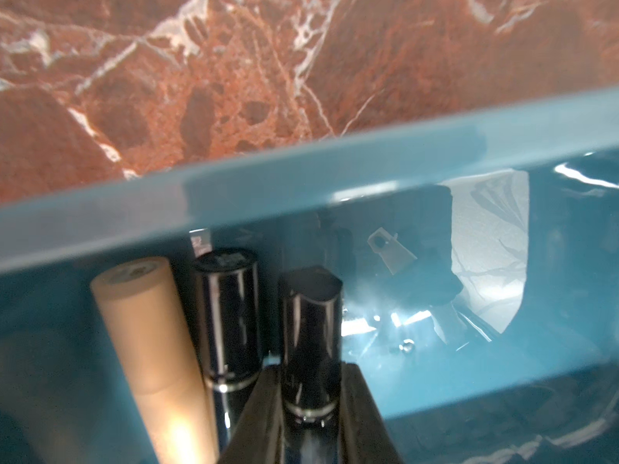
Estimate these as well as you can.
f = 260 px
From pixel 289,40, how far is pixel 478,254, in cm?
about 10 centimeters

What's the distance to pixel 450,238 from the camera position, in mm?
about 99 millimeters

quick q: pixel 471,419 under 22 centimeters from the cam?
yes

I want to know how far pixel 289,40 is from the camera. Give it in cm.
about 8 centimeters

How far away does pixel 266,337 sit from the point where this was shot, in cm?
about 10 centimeters

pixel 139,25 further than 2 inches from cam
yes

